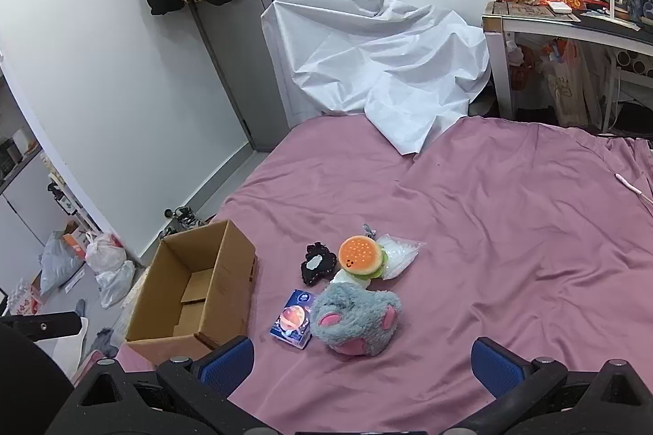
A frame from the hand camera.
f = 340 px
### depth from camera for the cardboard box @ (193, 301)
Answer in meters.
Roughly 0.525 meters

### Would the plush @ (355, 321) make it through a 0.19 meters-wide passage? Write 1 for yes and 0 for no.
1

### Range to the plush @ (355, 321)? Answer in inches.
Roughly 13.8 inches

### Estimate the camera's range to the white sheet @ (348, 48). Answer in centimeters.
Roughly 83.9 centimeters

